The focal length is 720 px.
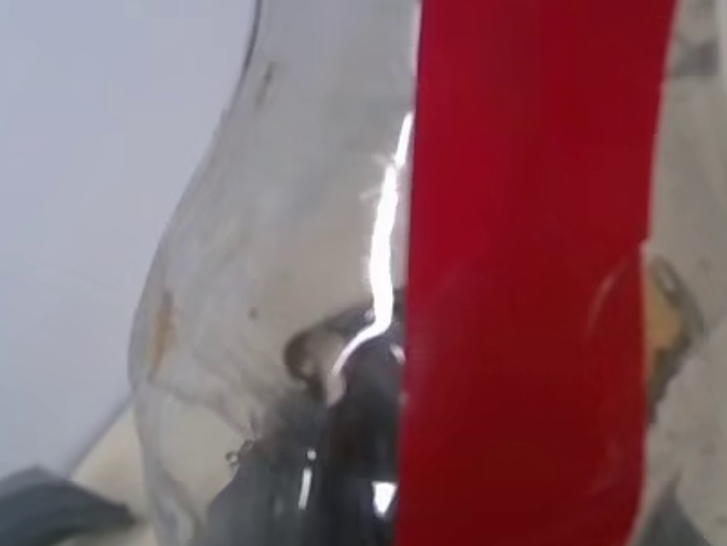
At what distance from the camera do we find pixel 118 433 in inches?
21.25

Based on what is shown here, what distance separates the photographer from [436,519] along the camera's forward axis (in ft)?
0.248

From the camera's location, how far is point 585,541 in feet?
0.239

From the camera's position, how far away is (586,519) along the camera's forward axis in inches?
3.07

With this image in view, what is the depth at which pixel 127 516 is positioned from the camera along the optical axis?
1.466ft

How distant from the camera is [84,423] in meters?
0.542
